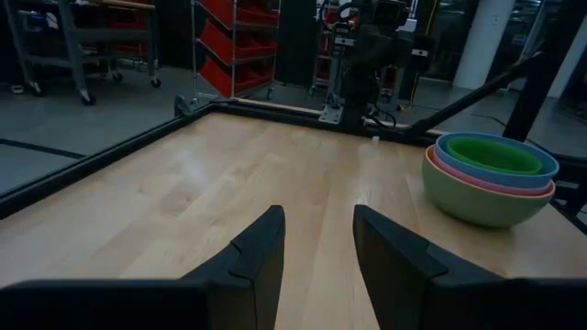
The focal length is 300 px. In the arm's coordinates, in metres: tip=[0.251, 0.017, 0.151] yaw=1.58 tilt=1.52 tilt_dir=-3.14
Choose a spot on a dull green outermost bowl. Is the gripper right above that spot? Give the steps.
Dull green outermost bowl: at (477, 198)
Going straight down, the gripper lands: below the image
Gap right in the image ≈ 0.245 m
Gap up in the image ≈ 0.254 m
Image right, in the arm's axes = (cos(yaw), sin(yaw)) = (cos(1.58), sin(1.58)) = (-0.009, 1.000)
Image up, in the arm's axes = (-sin(yaw), cos(yaw)) = (-1.000, -0.009)
Move = gap right × image right + gap up × image up = 0.245 × (-0.009, 1.000) + 0.254 × (-1.000, -0.009) = (-0.256, 0.243) m
Target = tip + move = (0.251, 0.017) + (-0.256, 0.243) = (-0.005, 0.260) m
Distance to move = √((-0.256)² + 0.243²) = 0.353 m
Lined up (within 0.02 m)? 0.353 ≥ 0.02, so no
